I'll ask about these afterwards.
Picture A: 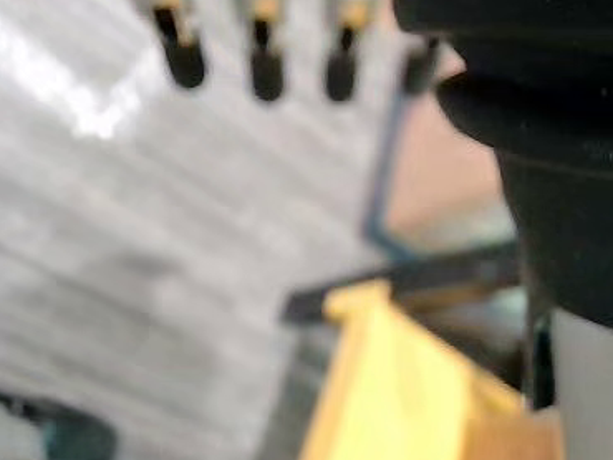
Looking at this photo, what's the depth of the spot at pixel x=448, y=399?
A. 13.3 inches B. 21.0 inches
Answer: B. 21.0 inches
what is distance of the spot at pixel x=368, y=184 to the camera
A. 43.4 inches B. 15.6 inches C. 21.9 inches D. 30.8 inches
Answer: D. 30.8 inches
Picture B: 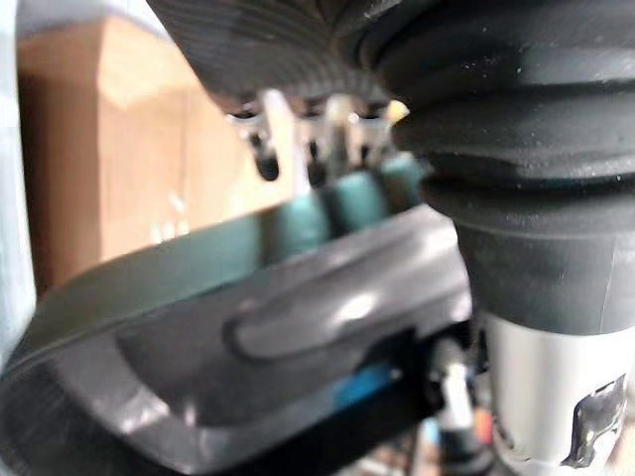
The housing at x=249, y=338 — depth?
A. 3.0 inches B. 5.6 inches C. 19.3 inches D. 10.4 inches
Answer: B. 5.6 inches
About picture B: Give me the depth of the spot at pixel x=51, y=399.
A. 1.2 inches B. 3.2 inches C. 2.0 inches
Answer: B. 3.2 inches
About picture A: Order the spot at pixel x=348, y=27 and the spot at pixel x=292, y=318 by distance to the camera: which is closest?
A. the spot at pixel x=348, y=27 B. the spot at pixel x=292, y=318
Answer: A. the spot at pixel x=348, y=27
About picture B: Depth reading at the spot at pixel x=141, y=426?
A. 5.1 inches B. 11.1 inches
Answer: A. 5.1 inches
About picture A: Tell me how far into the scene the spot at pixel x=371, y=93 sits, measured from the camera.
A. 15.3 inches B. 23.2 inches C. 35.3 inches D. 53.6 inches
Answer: C. 35.3 inches
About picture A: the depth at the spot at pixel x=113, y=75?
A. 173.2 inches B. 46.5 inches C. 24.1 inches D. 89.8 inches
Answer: C. 24.1 inches
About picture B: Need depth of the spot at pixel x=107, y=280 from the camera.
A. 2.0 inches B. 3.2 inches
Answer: B. 3.2 inches
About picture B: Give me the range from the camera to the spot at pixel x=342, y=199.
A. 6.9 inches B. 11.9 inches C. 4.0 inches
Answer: C. 4.0 inches
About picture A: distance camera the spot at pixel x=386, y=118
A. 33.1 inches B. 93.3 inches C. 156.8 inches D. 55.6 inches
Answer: A. 33.1 inches
